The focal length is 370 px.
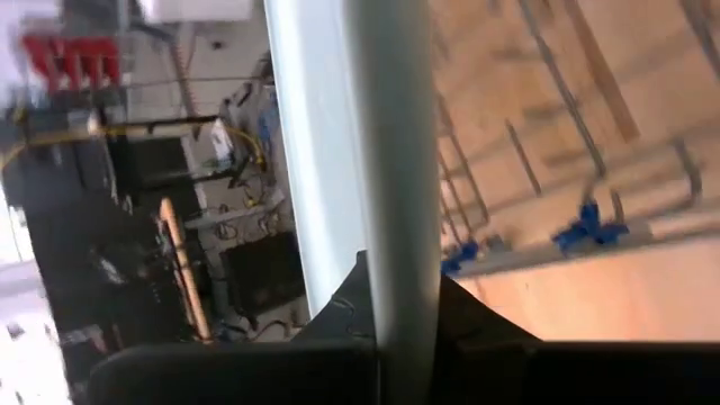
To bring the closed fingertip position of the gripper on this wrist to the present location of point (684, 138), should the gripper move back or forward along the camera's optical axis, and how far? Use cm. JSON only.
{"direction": "forward", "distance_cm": 10.7}

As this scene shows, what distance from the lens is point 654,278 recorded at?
0.787ft

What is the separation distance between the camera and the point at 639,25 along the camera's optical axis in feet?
0.740

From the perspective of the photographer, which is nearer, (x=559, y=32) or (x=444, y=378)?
(x=444, y=378)

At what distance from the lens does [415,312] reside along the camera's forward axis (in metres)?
0.064

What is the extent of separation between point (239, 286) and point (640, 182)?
8.065ft

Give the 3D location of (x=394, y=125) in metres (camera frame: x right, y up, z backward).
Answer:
(0.005, 0.013, -0.061)

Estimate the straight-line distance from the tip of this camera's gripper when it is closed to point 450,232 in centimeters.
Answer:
27.7

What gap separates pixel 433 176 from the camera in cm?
6.5

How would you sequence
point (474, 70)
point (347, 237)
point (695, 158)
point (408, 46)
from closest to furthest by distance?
point (408, 46) → point (347, 237) → point (695, 158) → point (474, 70)

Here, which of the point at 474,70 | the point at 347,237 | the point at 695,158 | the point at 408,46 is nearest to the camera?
the point at 408,46

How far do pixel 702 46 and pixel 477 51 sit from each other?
15.3 centimetres

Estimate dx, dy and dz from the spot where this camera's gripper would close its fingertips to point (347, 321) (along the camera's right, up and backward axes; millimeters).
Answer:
(-13, -1, 45)

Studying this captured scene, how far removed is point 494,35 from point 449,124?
0.086 meters

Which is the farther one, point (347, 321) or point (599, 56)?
point (599, 56)

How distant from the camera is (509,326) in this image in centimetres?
6.3

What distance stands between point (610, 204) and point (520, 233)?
7.5 centimetres

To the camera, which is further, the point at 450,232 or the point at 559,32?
the point at 450,232

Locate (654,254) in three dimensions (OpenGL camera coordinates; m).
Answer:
(0.192, -0.032, -0.238)

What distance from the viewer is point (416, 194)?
0.063 metres

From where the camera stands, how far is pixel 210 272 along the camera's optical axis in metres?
2.415

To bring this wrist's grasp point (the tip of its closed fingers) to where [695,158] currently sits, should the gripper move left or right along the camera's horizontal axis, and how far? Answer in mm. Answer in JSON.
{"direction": "right", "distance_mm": 187}

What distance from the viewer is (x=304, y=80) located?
0.531ft

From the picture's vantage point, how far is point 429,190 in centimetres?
6.4

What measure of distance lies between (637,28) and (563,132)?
0.076 meters

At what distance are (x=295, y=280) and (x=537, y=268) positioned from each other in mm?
2462

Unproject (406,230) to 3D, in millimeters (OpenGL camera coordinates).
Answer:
(7, -4, -63)
